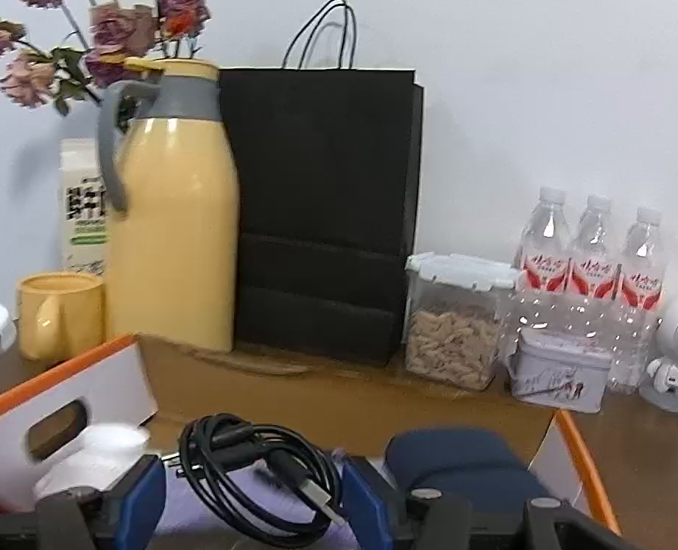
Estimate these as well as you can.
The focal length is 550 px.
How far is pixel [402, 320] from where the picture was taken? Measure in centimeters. 63.1 centimeters
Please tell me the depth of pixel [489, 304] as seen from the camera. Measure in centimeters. 55.5 centimeters
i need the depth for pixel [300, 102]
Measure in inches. 24.0 inches
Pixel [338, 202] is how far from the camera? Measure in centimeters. 61.0 centimeters
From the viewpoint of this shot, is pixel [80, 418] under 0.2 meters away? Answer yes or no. no
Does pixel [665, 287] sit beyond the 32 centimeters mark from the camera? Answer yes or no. yes
